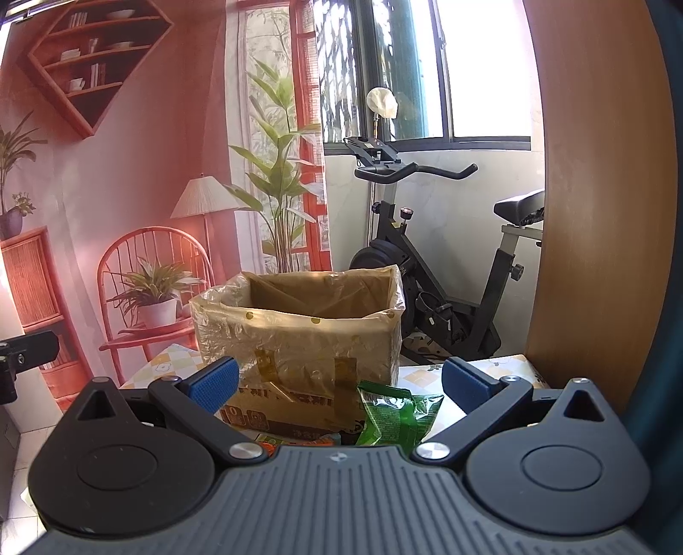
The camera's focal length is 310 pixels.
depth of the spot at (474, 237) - 132 cm.
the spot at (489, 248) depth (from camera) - 126 cm.
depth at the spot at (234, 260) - 107 cm.
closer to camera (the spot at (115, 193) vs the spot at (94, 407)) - The spot at (94, 407).
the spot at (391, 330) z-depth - 37 cm.
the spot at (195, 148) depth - 88 cm.
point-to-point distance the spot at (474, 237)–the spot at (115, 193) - 139 cm.
